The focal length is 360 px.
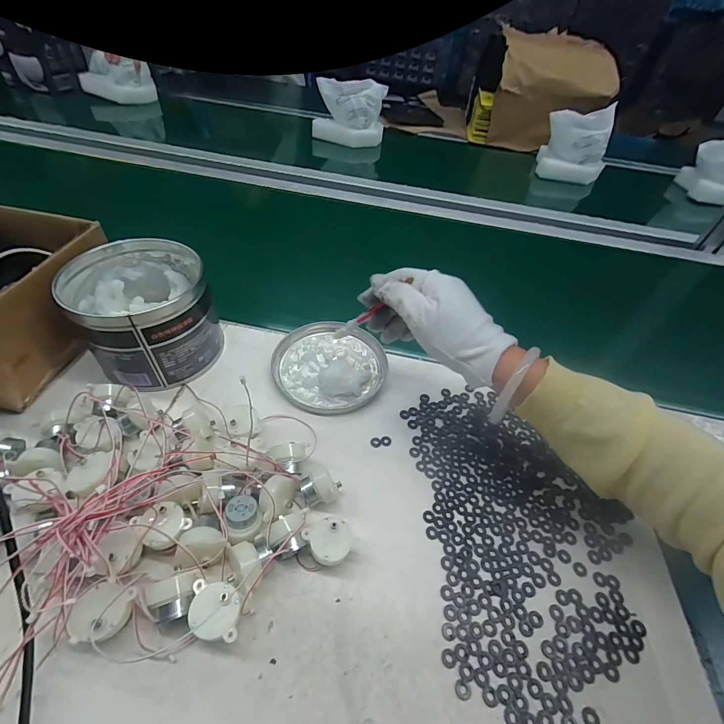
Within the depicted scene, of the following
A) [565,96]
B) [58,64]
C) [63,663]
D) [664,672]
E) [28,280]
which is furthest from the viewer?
[58,64]

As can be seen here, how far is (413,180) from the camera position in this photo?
1.082m

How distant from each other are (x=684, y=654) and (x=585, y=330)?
918 millimetres

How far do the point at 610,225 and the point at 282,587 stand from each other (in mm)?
884

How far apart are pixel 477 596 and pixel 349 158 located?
0.993 meters

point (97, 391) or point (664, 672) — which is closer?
point (664, 672)

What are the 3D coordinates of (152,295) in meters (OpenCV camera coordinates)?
(-0.255, -0.080, 0.441)

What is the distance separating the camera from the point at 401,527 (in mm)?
312

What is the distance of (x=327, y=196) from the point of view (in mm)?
739

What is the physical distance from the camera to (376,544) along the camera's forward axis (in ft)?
0.992

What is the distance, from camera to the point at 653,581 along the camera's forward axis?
297 mm

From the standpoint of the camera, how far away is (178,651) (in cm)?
24.3

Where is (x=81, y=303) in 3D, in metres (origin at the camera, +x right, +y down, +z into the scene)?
(-0.287, -0.059, 0.370)

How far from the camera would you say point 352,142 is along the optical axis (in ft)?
3.041

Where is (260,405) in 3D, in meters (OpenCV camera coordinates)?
(-0.108, 0.047, 0.386)

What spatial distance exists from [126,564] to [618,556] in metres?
0.388

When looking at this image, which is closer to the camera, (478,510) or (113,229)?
(478,510)

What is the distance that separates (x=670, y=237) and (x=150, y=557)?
97.0 cm

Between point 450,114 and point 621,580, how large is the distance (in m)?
1.296

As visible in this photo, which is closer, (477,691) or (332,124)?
(477,691)

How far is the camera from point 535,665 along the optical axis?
0.835 ft

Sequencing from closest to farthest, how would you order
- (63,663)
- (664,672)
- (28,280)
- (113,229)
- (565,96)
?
(63,663), (664,672), (28,280), (565,96), (113,229)

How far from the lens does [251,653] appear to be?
24.7 centimetres
